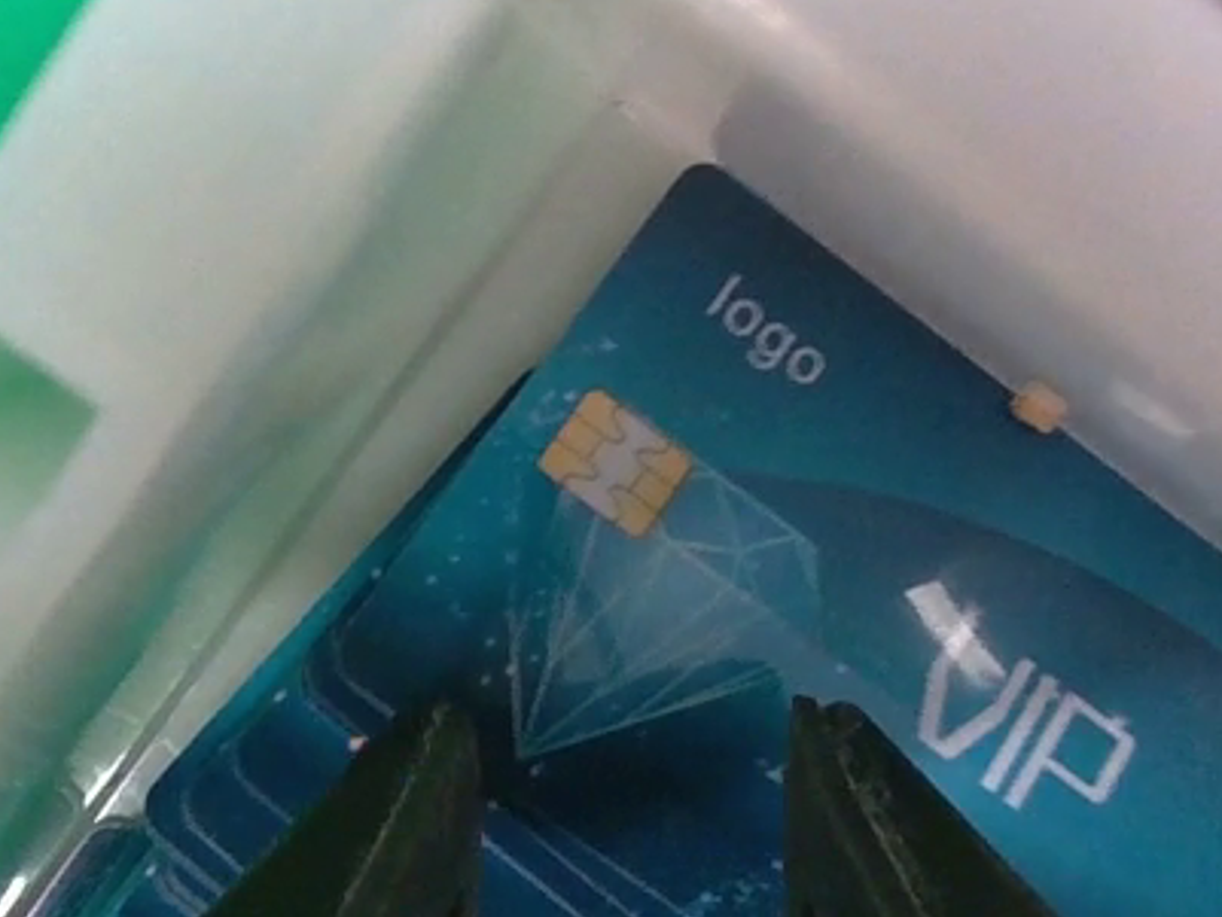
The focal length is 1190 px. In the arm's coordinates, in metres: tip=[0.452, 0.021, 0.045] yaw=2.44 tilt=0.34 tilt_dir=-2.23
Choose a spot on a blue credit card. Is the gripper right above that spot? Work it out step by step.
Blue credit card: at (751, 498)
Spot straight below the gripper: (632, 753)
Error right in the picture ≈ 0.010 m
Error up in the picture ≈ 0.020 m
Picture right, in the arm's axes = (cos(yaw), sin(yaw)) = (cos(2.44), sin(2.44)) = (-0.764, 0.645)
Picture up, in the arm's axes = (-sin(yaw), cos(yaw)) = (-0.645, -0.764)
Move = error right × picture right + error up × picture up = 0.010 × (-0.764, 0.645) + 0.020 × (-0.645, -0.764) = (-0.021, -0.009) m
Goal = tip + move = (0.452, 0.021) + (-0.021, -0.009) = (0.431, 0.012) m
Length of the move = √((-0.021)² + (-0.009)²) = 0.023 m
Lined up (within 0.02 m)? 0.023 ≥ 0.02, so no
